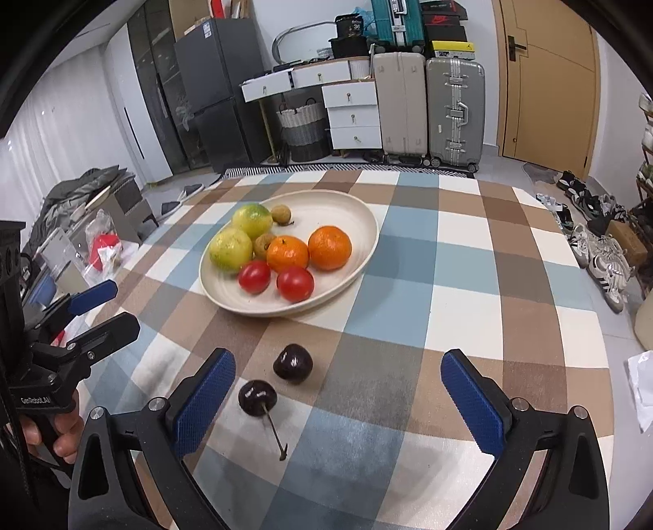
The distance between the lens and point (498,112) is 1.60 m.
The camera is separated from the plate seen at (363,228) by 0.30 m.
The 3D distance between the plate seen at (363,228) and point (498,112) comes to 2.52 m.
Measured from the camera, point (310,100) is 2.05 m away.
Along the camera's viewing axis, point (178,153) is 2.47 m out.
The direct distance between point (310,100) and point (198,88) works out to 1.21 m.
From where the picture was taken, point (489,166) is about 1.69 m away.
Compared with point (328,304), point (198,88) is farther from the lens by 1.42 m.
